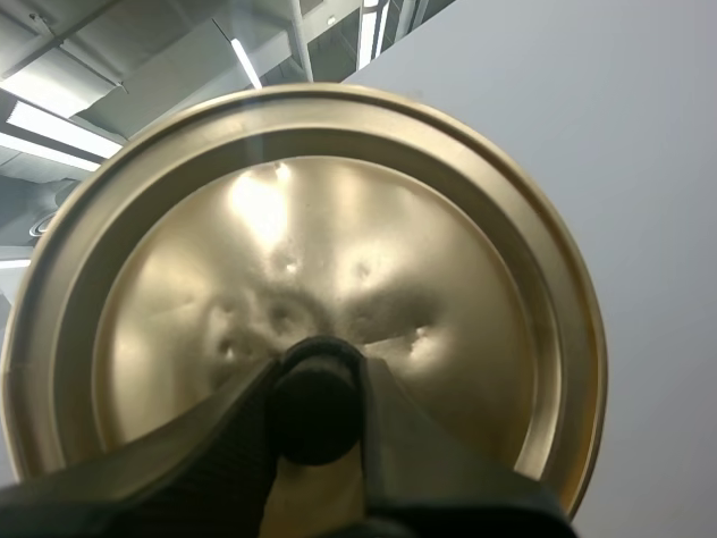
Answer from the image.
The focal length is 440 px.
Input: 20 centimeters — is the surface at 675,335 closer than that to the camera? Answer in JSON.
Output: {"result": false}
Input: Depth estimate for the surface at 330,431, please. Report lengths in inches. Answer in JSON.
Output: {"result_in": 4.7}
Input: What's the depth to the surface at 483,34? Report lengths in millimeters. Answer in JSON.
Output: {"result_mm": 402}
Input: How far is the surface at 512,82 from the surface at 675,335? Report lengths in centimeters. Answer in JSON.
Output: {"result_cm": 26.4}
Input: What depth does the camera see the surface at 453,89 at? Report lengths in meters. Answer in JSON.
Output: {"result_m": 0.405}
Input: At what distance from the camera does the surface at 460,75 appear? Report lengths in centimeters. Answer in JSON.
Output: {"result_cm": 40.4}
